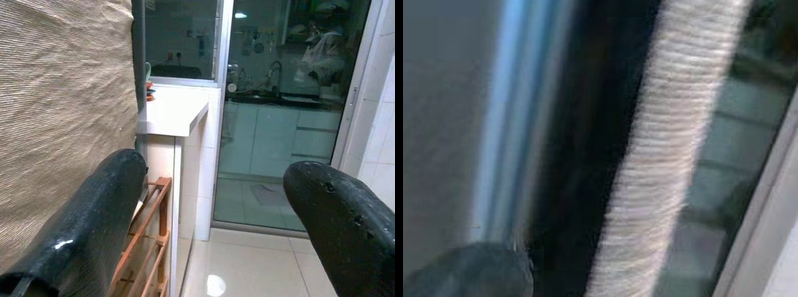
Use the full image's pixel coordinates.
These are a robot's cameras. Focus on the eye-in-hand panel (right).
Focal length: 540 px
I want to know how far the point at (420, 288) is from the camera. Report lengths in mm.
About 74mm.
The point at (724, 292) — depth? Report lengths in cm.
About 129.3cm.
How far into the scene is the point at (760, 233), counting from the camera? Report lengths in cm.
About 122.1cm.
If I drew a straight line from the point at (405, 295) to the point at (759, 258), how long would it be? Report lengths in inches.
About 48.6in.
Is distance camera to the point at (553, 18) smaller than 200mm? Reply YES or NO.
YES.
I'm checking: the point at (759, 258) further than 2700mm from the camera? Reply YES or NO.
NO.
